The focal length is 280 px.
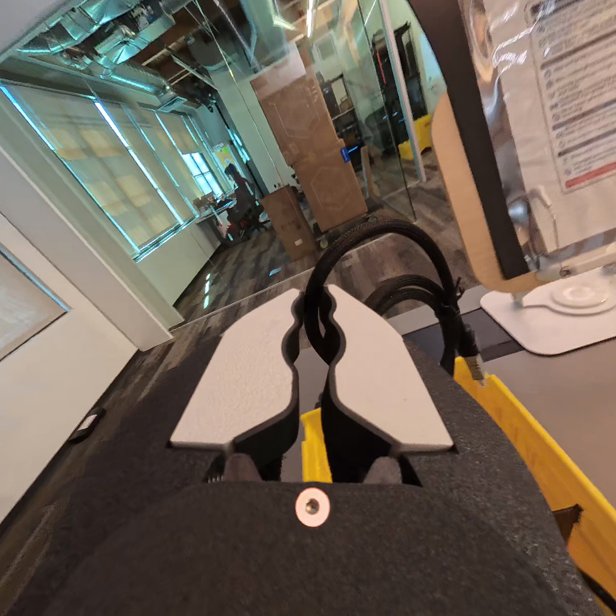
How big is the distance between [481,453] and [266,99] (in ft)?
10.059

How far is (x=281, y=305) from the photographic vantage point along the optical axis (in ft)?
0.366

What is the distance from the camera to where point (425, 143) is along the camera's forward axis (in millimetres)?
4835

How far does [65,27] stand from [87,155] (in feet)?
4.724

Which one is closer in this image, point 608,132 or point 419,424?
point 419,424

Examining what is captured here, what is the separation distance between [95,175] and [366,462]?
15.817 ft

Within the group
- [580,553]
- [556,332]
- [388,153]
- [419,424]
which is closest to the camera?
[419,424]

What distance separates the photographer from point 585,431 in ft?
0.952

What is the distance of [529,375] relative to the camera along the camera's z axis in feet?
1.190

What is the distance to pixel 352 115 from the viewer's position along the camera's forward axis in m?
4.524

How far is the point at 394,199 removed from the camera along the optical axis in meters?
3.588

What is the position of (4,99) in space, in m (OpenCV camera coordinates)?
(-3.049, -2.089, 2.939)

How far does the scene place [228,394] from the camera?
75mm

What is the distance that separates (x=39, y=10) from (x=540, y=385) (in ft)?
10.755

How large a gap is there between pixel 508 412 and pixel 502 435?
9.91 inches

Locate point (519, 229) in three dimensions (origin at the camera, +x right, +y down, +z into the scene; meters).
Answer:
(0.232, -0.086, 0.303)

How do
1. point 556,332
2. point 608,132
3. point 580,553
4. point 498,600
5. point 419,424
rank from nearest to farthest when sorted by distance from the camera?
point 498,600 < point 419,424 < point 580,553 < point 608,132 < point 556,332

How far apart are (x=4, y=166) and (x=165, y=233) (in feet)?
7.548

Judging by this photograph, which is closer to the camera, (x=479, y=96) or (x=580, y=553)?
(x=580, y=553)

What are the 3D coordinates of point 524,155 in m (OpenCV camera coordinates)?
(0.226, -0.159, 0.289)

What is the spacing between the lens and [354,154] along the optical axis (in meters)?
4.341

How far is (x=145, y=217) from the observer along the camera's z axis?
13.978 ft

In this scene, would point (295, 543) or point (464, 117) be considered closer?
point (295, 543)
